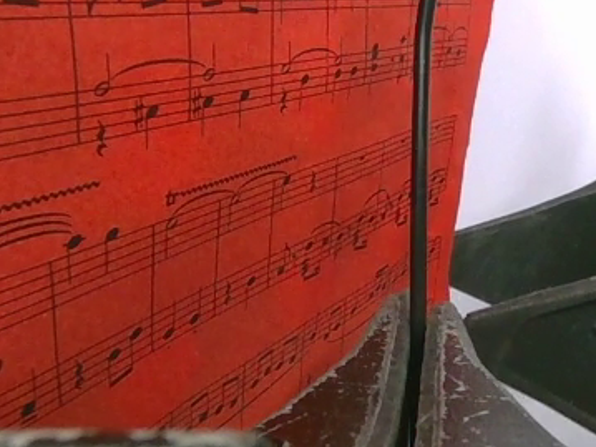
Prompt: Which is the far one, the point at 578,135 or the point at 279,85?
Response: The point at 578,135.

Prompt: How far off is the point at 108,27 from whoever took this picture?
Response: 10.3 centimetres.

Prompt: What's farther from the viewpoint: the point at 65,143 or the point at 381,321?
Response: The point at 381,321.

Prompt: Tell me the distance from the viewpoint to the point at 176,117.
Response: 11.6 centimetres.

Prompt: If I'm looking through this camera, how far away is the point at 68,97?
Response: 10.1 centimetres.

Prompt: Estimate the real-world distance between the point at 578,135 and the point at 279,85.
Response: 51.7 centimetres.

